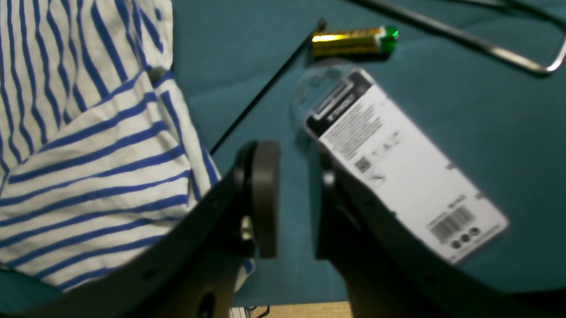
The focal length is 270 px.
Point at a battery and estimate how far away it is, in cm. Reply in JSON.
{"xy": [353, 41], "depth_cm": 16.3}
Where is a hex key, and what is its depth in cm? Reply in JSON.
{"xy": [521, 60], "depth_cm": 15.6}
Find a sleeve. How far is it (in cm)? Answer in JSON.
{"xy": [86, 160], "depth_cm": 20.4}
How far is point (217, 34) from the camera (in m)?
0.188
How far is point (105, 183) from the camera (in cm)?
19.7
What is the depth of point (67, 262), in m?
0.214
